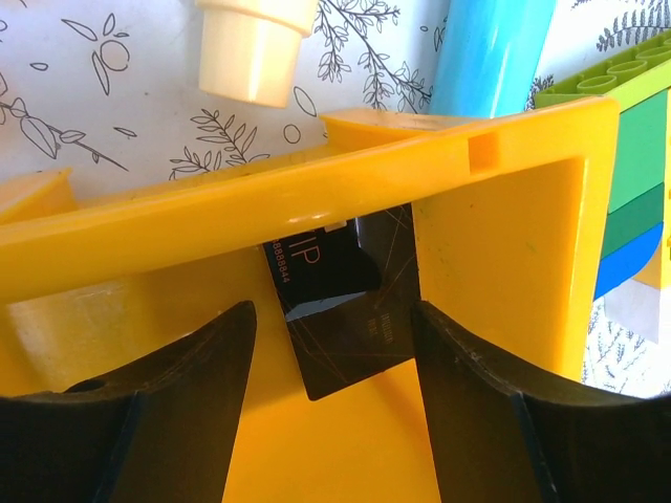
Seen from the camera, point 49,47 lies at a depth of 108mm.
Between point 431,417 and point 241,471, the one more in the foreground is point 431,417.
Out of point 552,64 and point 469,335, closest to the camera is point 469,335.
